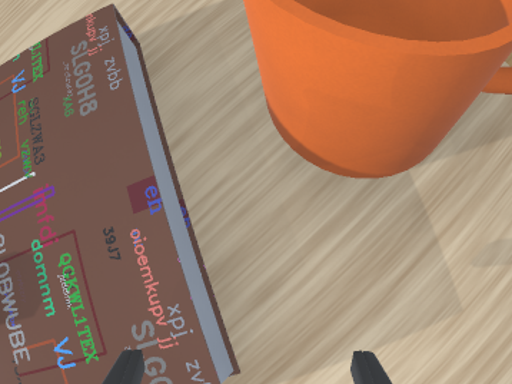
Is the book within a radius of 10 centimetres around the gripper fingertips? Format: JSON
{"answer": true}
